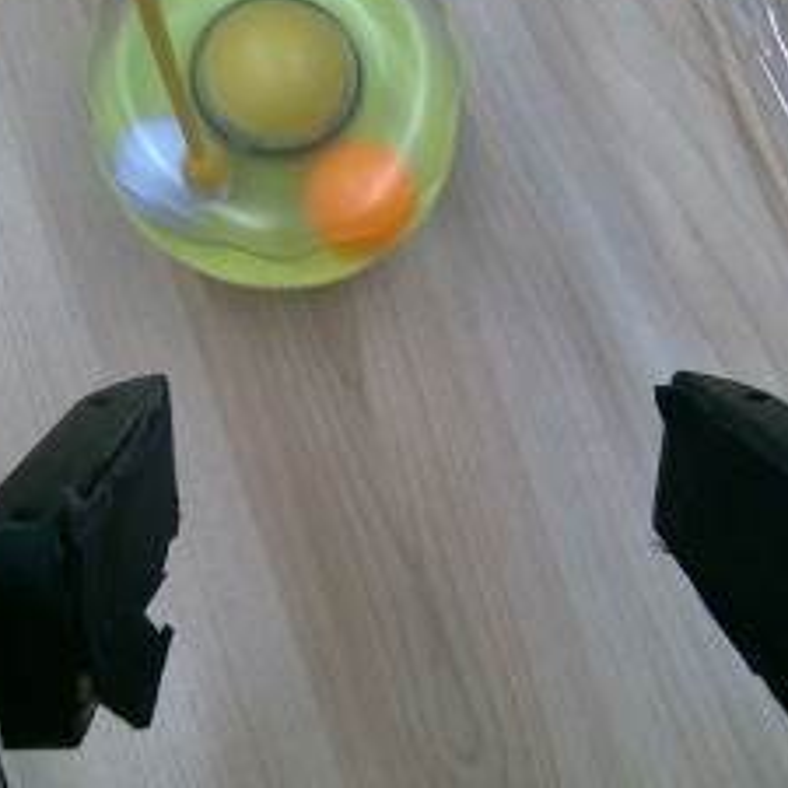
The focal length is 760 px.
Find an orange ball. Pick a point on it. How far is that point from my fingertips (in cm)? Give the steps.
Where the fingertips would meet: pixel (412, 411), depth ≈ 11.2 cm
Orange ball: pixel (362, 183), depth ≈ 16.6 cm
Ahead = object depth - fingertip depth = 16.6 - 11.2 = 5.4 cm
Right of the fingertips ≈ -0.7 cm
Down from the fingertips ≈ -4.7 cm
Total distance = √(ahead² + right² + down²) = √(5.4² + (-0.7)² + (-4.7)²) = 7.2 cm
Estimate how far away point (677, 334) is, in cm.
22.3
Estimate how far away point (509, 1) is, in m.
0.231
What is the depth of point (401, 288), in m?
0.218
